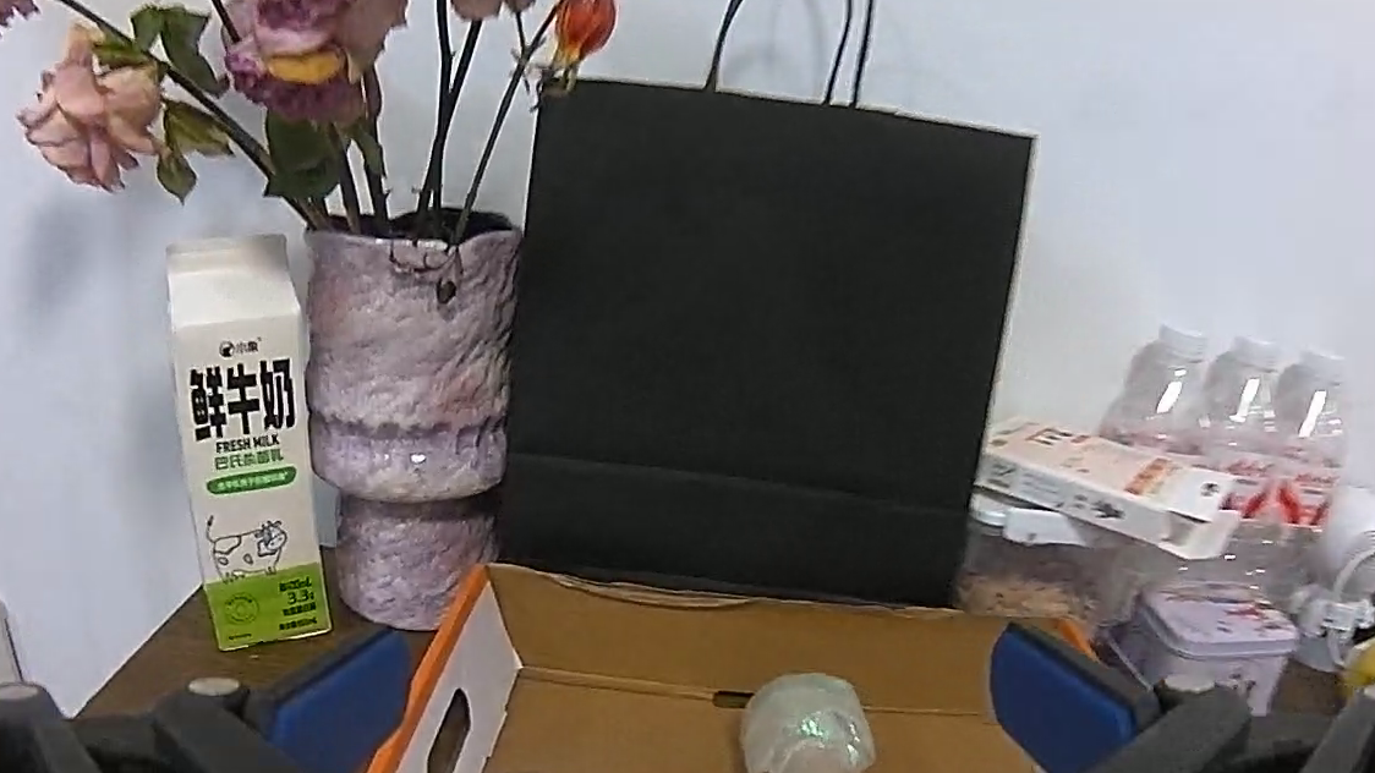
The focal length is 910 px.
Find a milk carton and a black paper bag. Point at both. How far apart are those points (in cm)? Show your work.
Milk carton: pixel (235, 312), depth ~ 43.1 cm
Black paper bag: pixel (766, 295), depth ~ 45.5 cm
Offset in the image plane ~ 27.6 cm
Depth offset = 45.5 - 43.1 = 2.4 cm
Distance = sqrt(offset in the image plane**2 + depth offset**2) = sqrt(27.6**2 + 2.4**2) = 27.7 cm
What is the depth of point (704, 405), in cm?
47.4
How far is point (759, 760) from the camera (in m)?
0.419
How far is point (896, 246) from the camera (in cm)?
44.0
